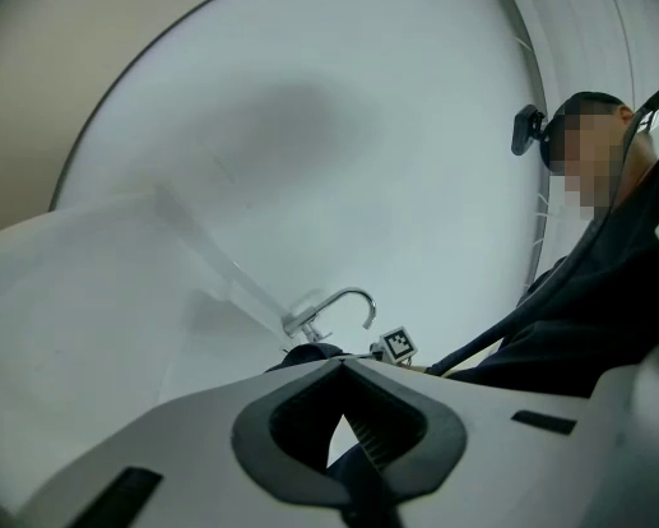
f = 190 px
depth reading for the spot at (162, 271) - 30.5 centimetres
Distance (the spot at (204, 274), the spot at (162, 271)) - 9.7 centimetres
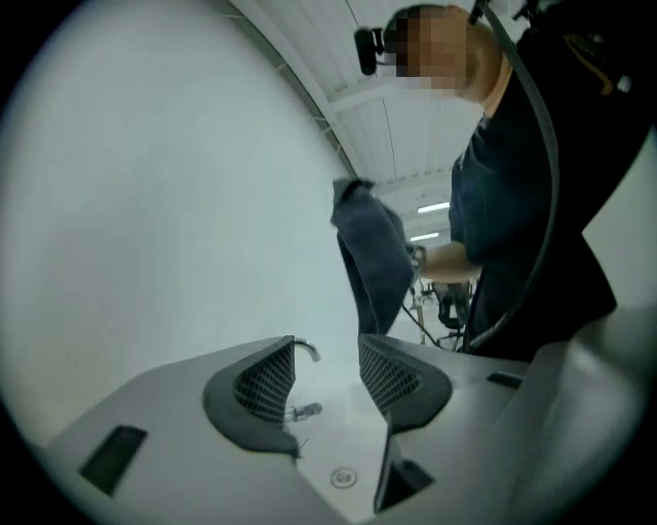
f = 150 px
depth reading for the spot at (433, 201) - 287.0 centimetres
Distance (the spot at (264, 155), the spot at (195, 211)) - 40.3 centimetres
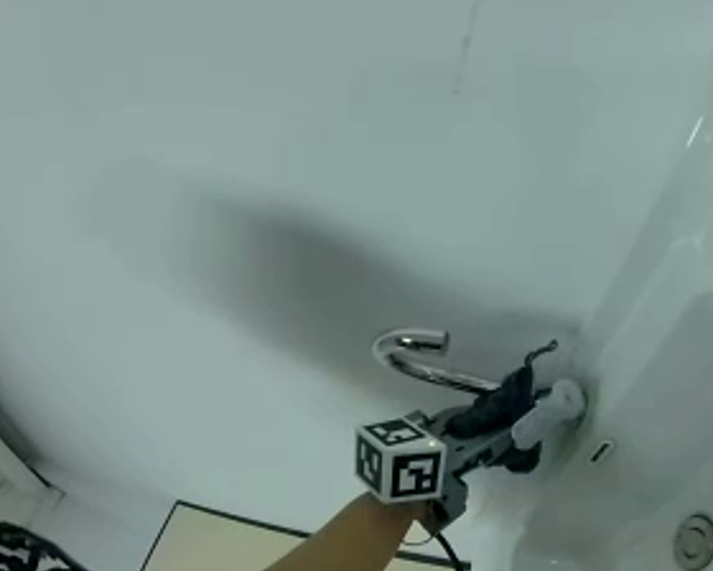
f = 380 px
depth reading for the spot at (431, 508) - 38.7 centimetres
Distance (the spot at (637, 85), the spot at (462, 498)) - 47.4 centimetres
